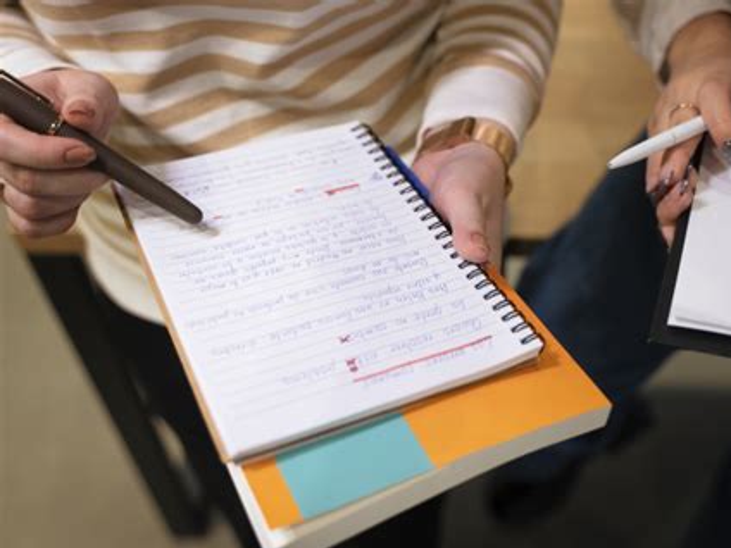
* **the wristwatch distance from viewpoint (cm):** 61.5
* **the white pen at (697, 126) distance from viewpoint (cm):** 59.4
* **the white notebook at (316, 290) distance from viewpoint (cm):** 54.0
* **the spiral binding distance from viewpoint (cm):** 56.7
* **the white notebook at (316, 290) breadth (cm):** 16.6
